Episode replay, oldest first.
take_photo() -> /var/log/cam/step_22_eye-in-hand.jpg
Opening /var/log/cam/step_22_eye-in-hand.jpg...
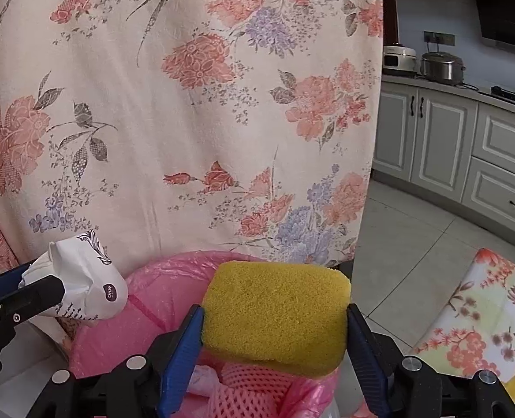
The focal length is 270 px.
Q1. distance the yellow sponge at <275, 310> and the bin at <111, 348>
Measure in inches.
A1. Estimated: 9.4 inches.

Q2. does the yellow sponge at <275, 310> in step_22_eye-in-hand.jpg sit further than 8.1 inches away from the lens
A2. no

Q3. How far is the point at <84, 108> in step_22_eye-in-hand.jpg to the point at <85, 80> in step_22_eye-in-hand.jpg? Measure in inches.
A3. My estimate is 1.3 inches.

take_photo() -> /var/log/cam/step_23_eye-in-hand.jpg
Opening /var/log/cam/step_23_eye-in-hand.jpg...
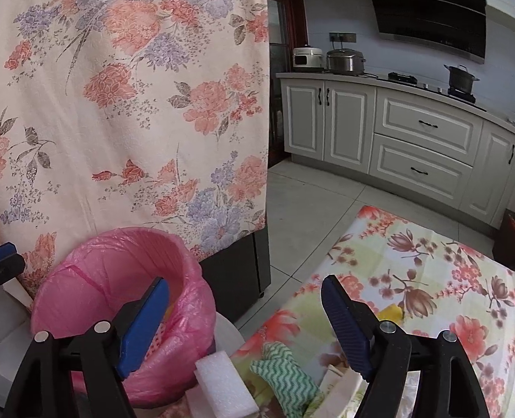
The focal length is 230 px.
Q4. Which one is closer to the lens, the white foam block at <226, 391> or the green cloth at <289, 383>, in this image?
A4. Going with the white foam block.

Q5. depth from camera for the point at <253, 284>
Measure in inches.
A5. Maybe 33.4 inches.

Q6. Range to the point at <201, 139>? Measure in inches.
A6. Close to 17.6 inches.

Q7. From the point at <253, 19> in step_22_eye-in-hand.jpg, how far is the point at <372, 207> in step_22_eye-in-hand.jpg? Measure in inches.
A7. About 58.3 inches apart.

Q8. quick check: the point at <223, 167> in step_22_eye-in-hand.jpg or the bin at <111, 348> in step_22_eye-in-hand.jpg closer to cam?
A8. Should be the bin at <111, 348> in step_22_eye-in-hand.jpg.

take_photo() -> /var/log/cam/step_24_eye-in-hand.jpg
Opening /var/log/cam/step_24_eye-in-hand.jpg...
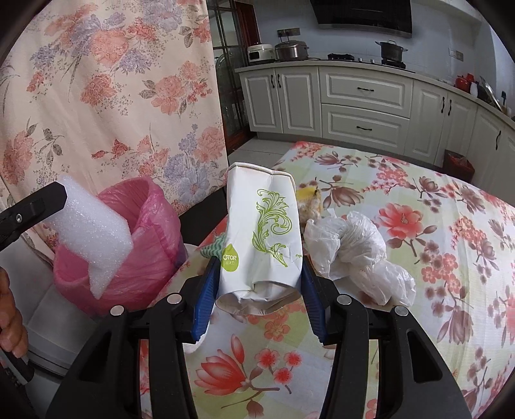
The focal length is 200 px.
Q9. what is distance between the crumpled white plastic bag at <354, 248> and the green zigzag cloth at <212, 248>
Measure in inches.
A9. That's roughly 6.1 inches.

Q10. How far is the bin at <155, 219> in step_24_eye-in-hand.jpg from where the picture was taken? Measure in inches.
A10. Roughly 8.8 inches.

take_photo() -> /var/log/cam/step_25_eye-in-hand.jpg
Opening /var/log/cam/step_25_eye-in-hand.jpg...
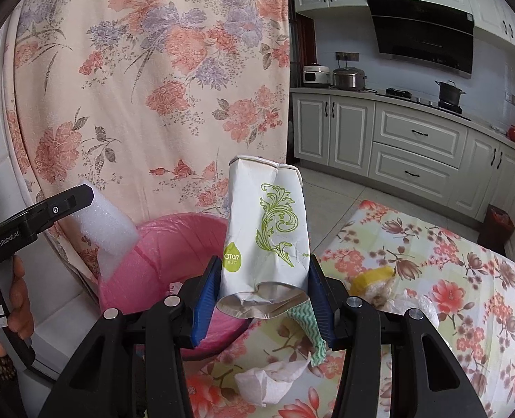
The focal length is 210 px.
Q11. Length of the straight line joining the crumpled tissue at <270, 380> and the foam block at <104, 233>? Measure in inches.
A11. That's roughly 8.4 inches.

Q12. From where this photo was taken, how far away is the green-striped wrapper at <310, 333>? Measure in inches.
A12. Close to 8.8 inches.

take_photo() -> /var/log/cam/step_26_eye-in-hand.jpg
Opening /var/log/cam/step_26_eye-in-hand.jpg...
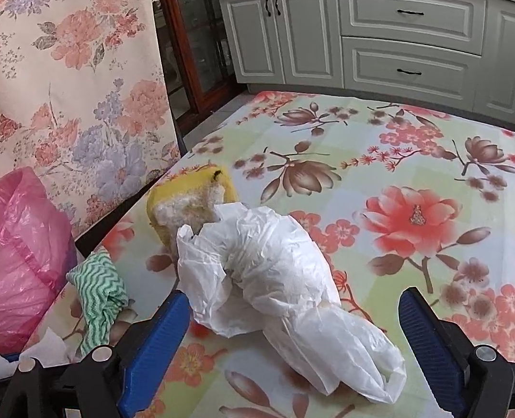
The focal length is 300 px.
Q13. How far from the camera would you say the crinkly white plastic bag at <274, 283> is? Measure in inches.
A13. I'd say 5.3 inches.

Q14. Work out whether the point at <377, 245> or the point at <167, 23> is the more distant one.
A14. The more distant is the point at <167, 23>.

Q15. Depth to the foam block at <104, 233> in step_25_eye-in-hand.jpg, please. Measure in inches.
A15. The camera is 6.3 inches from the foam block at <104, 233> in step_25_eye-in-hand.jpg.

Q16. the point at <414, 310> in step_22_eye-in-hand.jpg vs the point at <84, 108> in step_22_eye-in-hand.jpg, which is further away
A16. My answer is the point at <414, 310> in step_22_eye-in-hand.jpg.

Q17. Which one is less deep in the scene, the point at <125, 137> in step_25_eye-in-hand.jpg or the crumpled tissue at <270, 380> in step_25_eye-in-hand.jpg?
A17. The crumpled tissue at <270, 380> in step_25_eye-in-hand.jpg, it seems.

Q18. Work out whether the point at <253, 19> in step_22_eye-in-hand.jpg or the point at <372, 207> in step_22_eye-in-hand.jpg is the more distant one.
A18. It's the point at <372, 207> in step_22_eye-in-hand.jpg.

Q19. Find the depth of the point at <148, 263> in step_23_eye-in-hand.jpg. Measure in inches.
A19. Approximately 12.9 inches.

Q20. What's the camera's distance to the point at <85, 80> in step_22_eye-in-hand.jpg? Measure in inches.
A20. 8.9 inches from the camera.

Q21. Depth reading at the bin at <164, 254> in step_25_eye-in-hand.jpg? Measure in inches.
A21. Close to 15.4 inches.

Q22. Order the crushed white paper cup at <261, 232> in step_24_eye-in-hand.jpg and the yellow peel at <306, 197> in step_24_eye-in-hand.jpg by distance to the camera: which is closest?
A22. The nearer one is the crushed white paper cup.

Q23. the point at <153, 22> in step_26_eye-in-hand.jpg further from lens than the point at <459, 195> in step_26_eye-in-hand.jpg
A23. yes

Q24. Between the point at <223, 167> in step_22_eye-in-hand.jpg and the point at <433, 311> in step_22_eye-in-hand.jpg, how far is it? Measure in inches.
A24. 40.4 inches or so.

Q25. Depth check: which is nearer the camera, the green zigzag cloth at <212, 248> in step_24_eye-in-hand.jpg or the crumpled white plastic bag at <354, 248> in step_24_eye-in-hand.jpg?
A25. That's the crumpled white plastic bag.

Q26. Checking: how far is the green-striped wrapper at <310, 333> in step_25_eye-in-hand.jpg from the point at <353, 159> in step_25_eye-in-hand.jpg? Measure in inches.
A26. Best guess: 65.7 inches.

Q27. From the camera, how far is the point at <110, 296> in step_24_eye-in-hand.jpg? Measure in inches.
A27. Maybe 7.2 inches.

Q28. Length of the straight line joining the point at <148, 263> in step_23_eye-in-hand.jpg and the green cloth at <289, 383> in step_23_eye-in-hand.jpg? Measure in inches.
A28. Close to 10.5 inches.

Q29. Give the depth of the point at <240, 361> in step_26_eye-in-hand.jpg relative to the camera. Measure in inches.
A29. About 6.2 inches.

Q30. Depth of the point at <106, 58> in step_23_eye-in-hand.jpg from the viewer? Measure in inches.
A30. 9.4 inches from the camera.

